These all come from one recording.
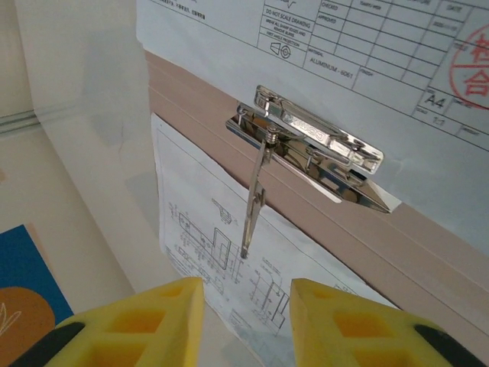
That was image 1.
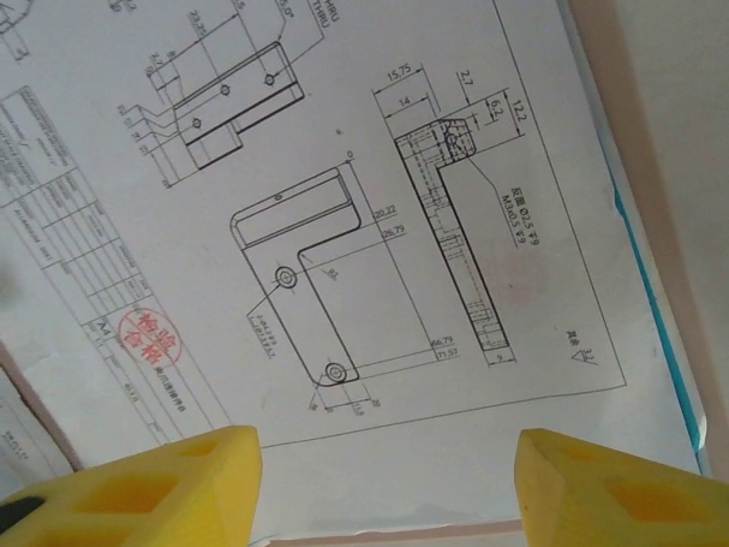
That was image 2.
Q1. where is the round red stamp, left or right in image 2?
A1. left

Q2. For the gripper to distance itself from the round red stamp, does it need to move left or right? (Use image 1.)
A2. left

